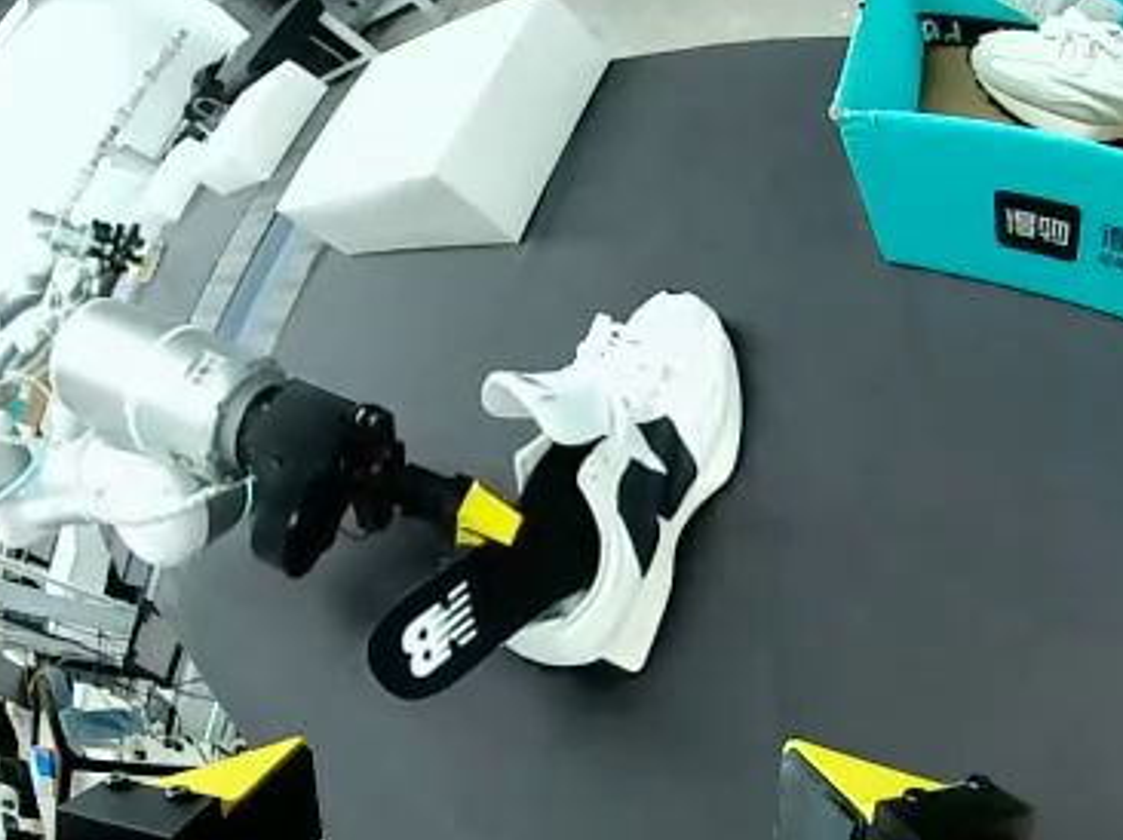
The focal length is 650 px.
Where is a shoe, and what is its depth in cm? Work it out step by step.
Pixel: (648, 390)
Edge pixels: (603, 317), (639, 671)
Size in pixels = √((639 − 603)² + (671 − 317)²) = 356 px
Physical size ≈ 25.5 cm
Depth = focal length × physical size ÷ size in pixels = 650 × 25.5 ÷ 356 = 46.6 cm
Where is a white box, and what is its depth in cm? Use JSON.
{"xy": [437, 154], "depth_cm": 55.2}
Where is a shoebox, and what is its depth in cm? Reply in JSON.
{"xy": [1026, 231], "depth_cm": 29.0}
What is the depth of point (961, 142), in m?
0.258
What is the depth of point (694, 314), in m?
0.453
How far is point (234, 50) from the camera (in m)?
3.057
